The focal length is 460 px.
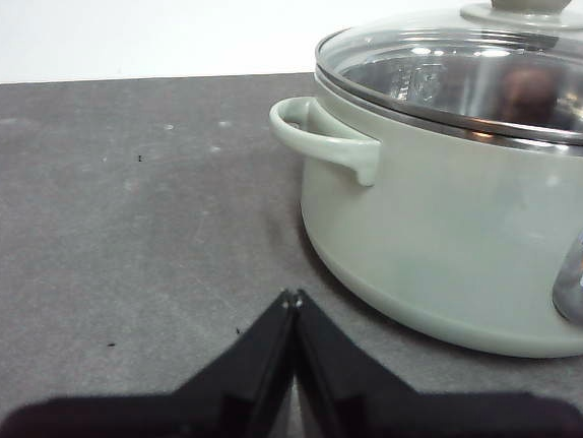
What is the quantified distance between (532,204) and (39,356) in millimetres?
259

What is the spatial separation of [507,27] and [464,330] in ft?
0.531

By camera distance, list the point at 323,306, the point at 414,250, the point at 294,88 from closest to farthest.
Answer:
the point at 414,250 < the point at 323,306 < the point at 294,88

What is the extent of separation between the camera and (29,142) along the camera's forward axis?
19.12 inches

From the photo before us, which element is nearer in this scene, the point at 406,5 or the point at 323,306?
the point at 323,306

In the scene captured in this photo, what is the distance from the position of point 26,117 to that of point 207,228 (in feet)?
1.081

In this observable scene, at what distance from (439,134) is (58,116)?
497 mm

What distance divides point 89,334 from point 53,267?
7.5 cm

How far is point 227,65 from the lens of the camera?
70.9 centimetres

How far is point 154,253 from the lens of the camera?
0.334 meters

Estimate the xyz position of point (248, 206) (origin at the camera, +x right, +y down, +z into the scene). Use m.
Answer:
(-0.037, -0.010, 0.390)

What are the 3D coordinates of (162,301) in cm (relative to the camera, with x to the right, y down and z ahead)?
(-8.2, 5.2, 29.4)

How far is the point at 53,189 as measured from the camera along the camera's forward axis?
406 mm

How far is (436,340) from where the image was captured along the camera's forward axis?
0.893 ft

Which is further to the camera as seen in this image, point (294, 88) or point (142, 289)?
point (294, 88)

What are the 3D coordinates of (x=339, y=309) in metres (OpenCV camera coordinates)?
(0.030, 0.057, 0.291)

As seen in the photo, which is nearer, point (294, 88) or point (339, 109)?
point (339, 109)

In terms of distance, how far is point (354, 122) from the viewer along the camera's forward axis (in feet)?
0.740

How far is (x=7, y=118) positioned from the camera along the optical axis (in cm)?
54.0

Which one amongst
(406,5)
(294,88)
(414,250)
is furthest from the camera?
(406,5)

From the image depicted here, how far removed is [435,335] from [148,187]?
10.88 inches

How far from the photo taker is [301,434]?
22.4cm

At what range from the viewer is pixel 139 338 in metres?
0.268
